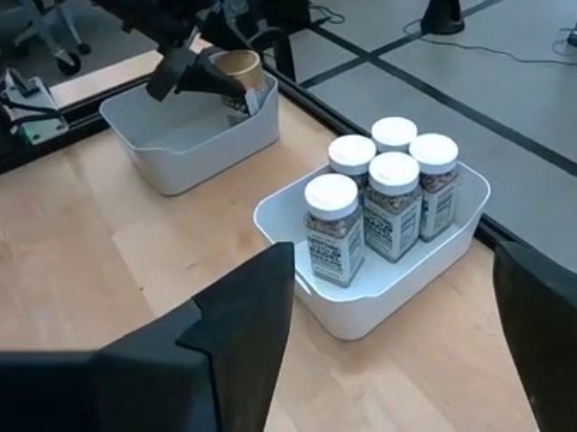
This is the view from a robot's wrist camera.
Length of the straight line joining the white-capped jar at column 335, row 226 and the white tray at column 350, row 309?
0.070 m

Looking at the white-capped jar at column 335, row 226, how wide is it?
0.051 m

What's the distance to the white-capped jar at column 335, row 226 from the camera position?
0.388 m

